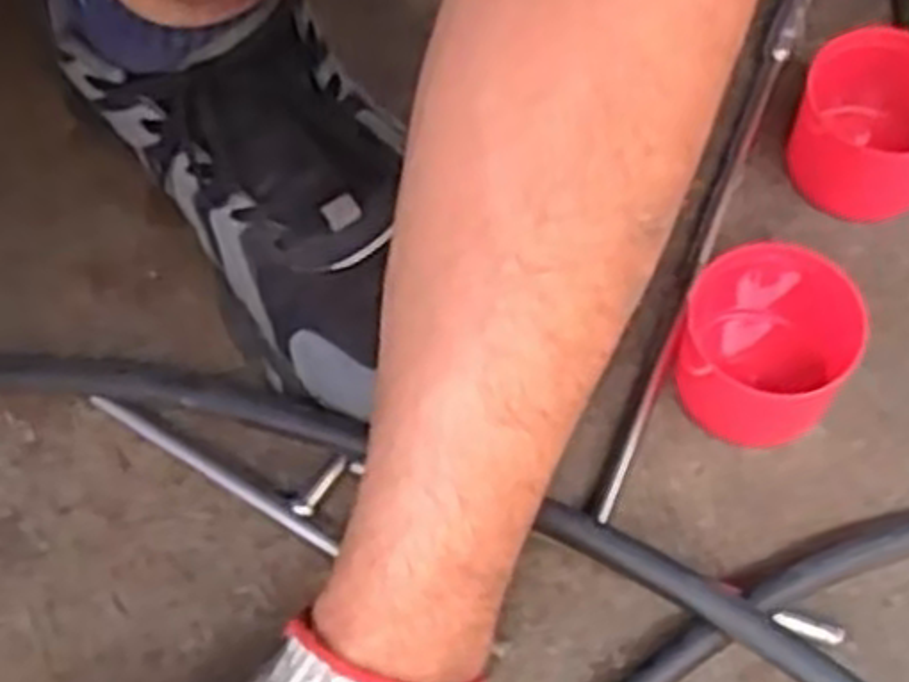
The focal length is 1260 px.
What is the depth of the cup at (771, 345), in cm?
49.7
